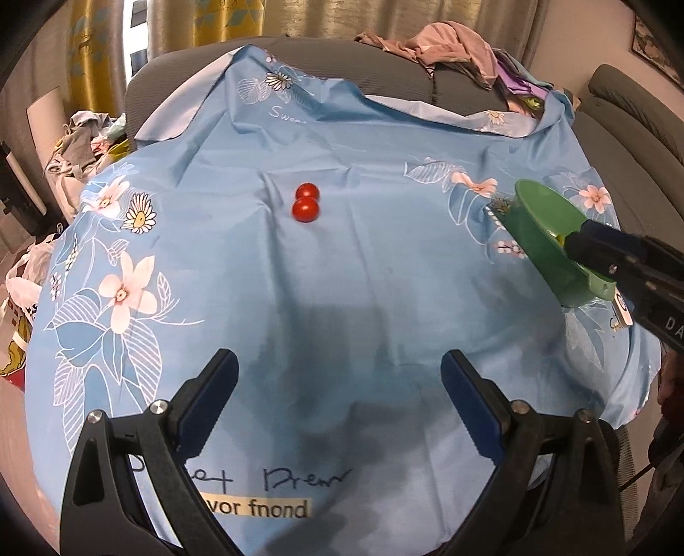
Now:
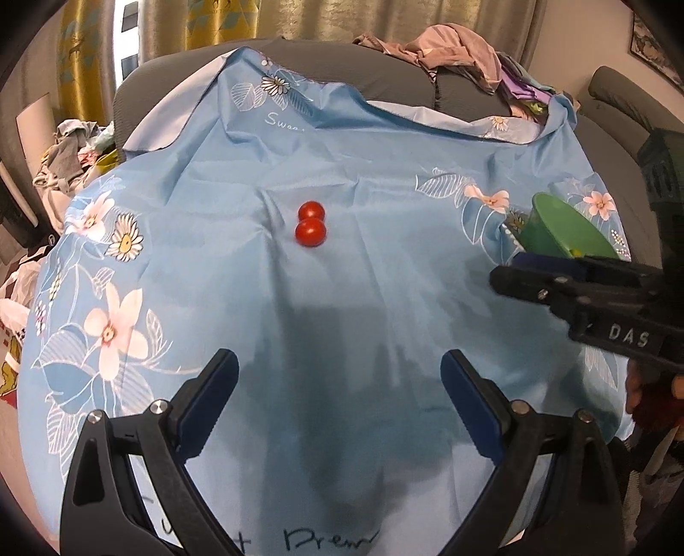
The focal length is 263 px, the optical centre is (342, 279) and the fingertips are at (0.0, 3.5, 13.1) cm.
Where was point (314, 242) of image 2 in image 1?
[309, 217]
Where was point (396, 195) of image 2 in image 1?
[386, 180]
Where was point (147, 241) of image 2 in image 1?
[160, 216]
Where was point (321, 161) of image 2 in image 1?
[318, 149]
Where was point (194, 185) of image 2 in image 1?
[202, 170]
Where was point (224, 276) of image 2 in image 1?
[227, 244]
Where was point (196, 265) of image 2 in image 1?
[203, 236]
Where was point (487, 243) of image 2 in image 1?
[471, 225]
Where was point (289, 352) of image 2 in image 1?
[280, 306]
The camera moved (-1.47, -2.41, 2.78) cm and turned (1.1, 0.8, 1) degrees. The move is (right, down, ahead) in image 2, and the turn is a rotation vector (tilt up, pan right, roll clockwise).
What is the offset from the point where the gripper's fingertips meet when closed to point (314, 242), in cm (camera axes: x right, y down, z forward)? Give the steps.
Same point in image 1: (309, 217)
Lens distortion: small
With the camera's turn undone = (309, 217) rotated by (-1.1, -0.8, -1) degrees = (304, 223)
Shift in y = 223 − 242 = -19 px
Pixels from centre = 223 − 279 = -56 px
Depth = (focal length × move down − pixels from centre × move ahead) / shift = (263 × (-2.41) − (-56) × 2.78) / (-19) = (-633.83 − (-155.68)) / (-19) = -478.15 / (-19) = 25.2 cm
Right of the camera = (x − centre x) × depth / focal length = (314 − 342) × 25.2 / 263 = -2.7 cm
Down from the camera = (y − centre y) × depth / focal length = (242 − 279) × 25.2 / 263 = -3.5 cm
From the fingertips = (right, down, depth) − fingertips = (-2.7, -3.5, 25.2) − (0.0, 3.5, 13.1) = (-2.7, -7.0, 12.1) cm
Between the fingers? no
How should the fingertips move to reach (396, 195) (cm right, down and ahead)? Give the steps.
Same point in image 1: (386, 180)
Lens distortion: small
With the camera's turn undone = (386, 180) rotated by (-1.1, -0.8, -1) degrees = (380, 185)
Shift in x = 380 − 396 = -16 px
Pixels from centre = 380 − 342 = 38 px
Depth = (focal length × move right − pixels from centre × move ahead) / shift = (263 × (-1.47) − 38 × 2.78) / (-16) = (-386.61 − 105.64) / (-16) = -492.25 / (-16) = 30.8 cm
Right of the camera ≈ 6.7 cm
Down from the camera ≈ -10.4 cm
From the fingertips = (right, down, depth) − fingertips = (6.7, -10.4, 30.8) − (0.0, 3.5, 13.1) = (6.7, -13.9, 17.7) cm
Between the fingers? no
